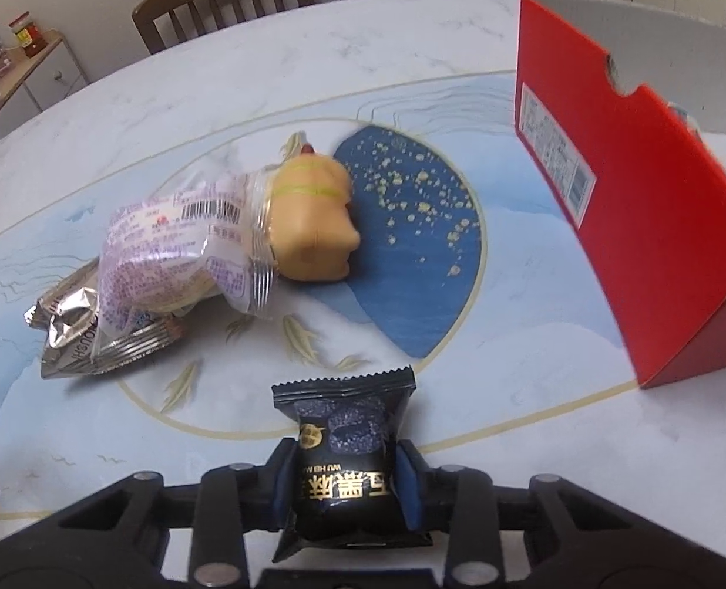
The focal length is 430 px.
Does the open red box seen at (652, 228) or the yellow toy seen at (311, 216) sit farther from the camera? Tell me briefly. Farther: the yellow toy
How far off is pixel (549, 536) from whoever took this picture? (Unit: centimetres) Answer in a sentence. I'd say 6 cm.
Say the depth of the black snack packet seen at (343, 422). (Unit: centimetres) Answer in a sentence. It's roughly 14 cm from the lens.
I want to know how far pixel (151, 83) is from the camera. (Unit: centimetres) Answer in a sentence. The depth is 45 cm.
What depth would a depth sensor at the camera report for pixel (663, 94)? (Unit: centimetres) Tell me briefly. Approximately 26 cm.
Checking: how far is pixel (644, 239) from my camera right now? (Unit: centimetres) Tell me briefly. Approximately 16 cm.
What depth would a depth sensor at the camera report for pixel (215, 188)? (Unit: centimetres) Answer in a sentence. The depth is 19 cm.
